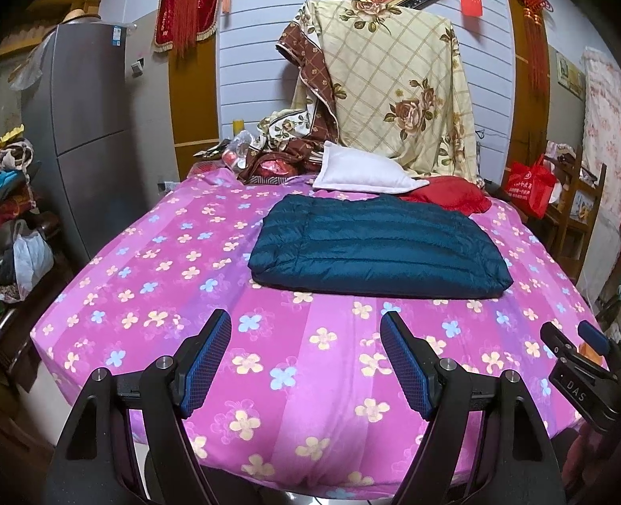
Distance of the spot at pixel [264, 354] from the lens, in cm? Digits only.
32.9
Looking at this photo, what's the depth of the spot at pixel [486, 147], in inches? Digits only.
43.4
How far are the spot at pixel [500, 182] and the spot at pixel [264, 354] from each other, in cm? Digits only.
166.9
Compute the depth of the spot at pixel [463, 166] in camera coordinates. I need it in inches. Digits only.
37.1
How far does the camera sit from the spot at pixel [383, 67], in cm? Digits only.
88.1
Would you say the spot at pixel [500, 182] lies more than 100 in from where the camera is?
no
